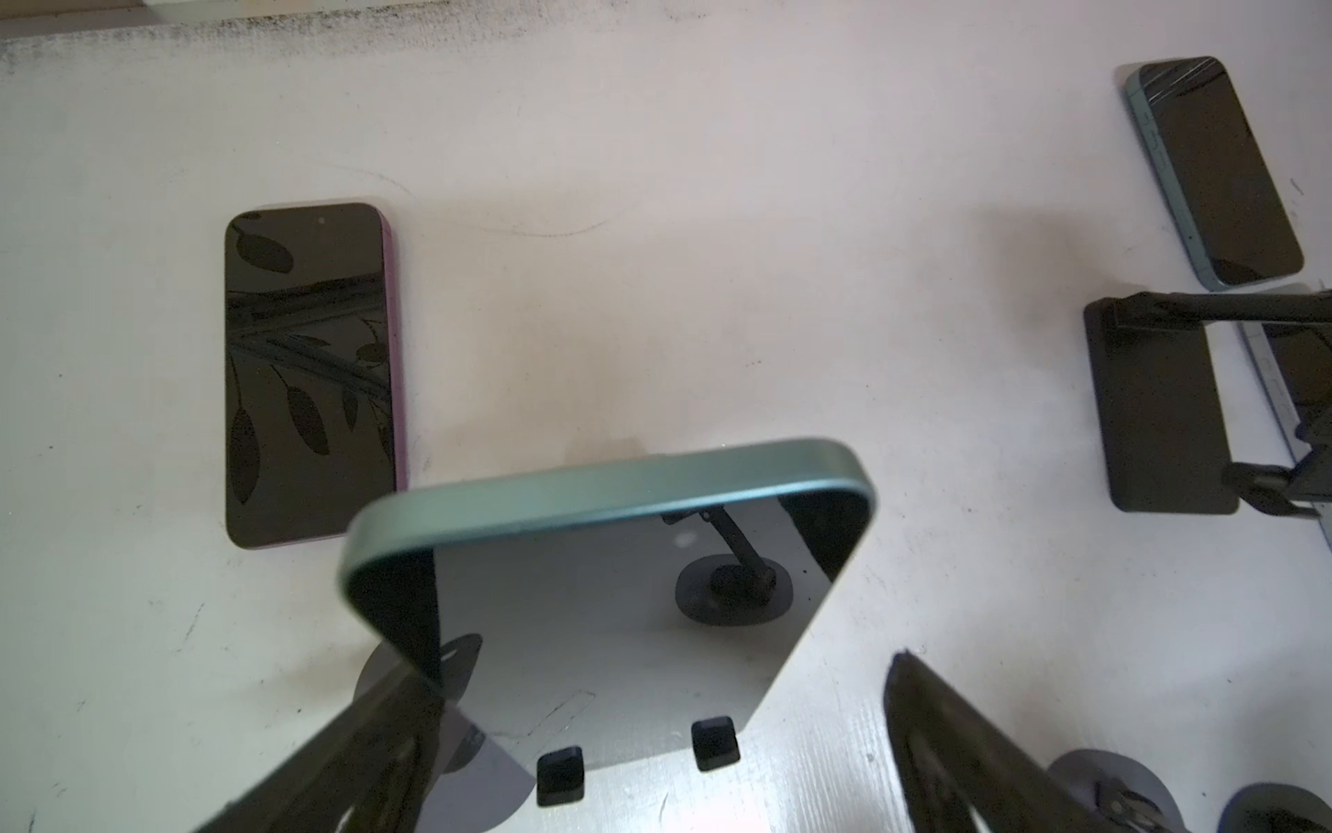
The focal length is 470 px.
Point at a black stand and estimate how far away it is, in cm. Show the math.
Position in the image: (1172, 470)
Edges: (1207, 513), (1208, 295)
Apparent size = sqrt((1208 - 1207)^2 + (513 - 295)^2) = 218 px
Physical size: about 11.0 cm
Depth = focal length * physical size / apparent size = 470 * 11.0 / 218 = 23.7 cm
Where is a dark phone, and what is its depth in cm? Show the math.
Position in the image: (312, 327)
Edges: (305, 207), (313, 537)
Apparent size = sqrt((313 - 305)^2 + (537 - 207)^2) = 330 px
Physical size: about 14.6 cm
Depth = focal length * physical size / apparent size = 470 * 14.6 / 330 = 20.8 cm
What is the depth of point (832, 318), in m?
0.254
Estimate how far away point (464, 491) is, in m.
0.054
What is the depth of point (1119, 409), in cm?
25.6
